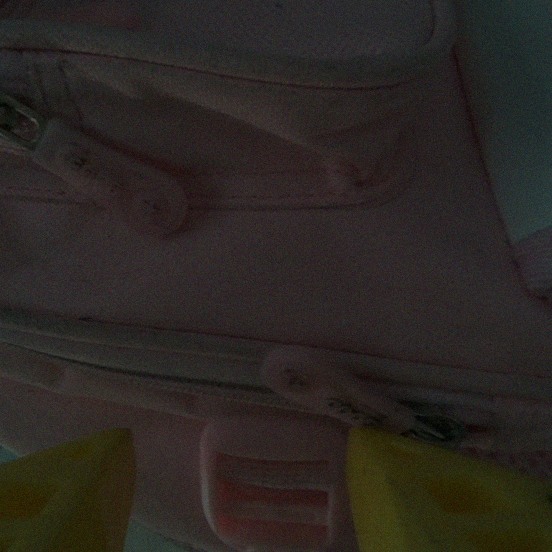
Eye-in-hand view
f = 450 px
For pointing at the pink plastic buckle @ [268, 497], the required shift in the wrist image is down.
